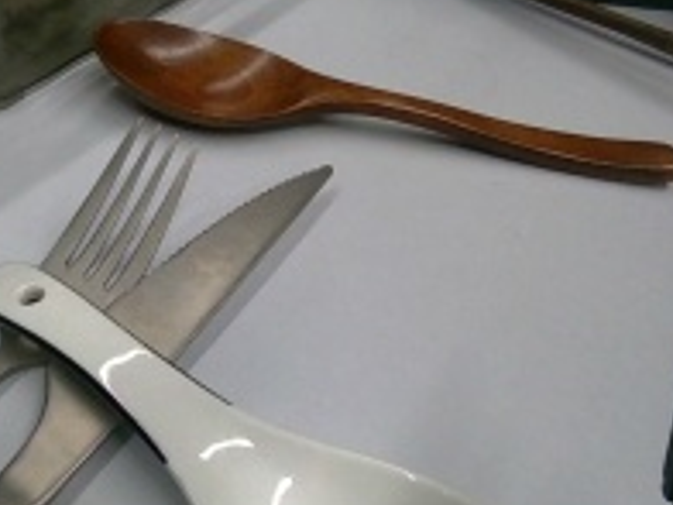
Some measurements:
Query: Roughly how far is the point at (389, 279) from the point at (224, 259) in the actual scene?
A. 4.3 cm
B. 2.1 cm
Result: A. 4.3 cm
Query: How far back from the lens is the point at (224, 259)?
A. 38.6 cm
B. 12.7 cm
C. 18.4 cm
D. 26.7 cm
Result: C. 18.4 cm
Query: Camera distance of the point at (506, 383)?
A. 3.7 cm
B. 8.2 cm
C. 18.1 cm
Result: C. 18.1 cm
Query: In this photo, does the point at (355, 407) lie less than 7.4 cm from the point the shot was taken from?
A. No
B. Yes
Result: A. No
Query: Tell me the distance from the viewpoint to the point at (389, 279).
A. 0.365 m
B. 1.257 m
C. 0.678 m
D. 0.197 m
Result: D. 0.197 m
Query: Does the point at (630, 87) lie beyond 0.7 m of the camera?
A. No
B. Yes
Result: A. No
